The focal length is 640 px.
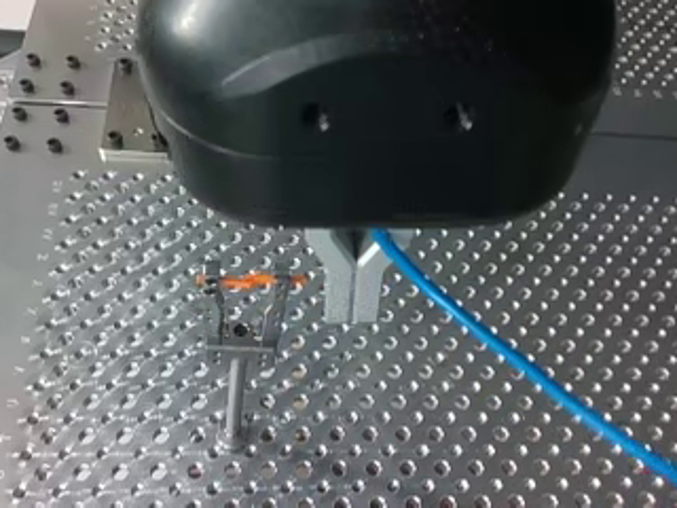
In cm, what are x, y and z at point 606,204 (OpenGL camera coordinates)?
(20.7, 3.8, -51.3)

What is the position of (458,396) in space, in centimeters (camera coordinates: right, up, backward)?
(7.4, -8.8, -39.8)

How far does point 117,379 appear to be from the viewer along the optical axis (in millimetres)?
369

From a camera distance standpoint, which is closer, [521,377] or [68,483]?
[68,483]

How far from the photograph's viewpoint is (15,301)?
38.7cm

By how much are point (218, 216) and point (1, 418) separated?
0.610 ft

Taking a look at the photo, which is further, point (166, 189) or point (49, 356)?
point (166, 189)

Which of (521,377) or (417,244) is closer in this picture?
(521,377)

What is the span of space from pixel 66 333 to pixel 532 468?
288 millimetres

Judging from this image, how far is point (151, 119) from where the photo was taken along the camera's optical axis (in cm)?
48.3

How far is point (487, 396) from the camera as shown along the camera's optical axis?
402 millimetres

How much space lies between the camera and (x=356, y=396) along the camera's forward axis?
0.387m

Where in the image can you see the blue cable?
[527,371]

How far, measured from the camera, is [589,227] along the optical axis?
49.6 cm

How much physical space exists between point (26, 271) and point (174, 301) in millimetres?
96

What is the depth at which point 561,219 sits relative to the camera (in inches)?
19.56

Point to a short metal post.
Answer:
(238, 398)

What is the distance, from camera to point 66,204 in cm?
43.3

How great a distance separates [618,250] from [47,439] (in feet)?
1.338
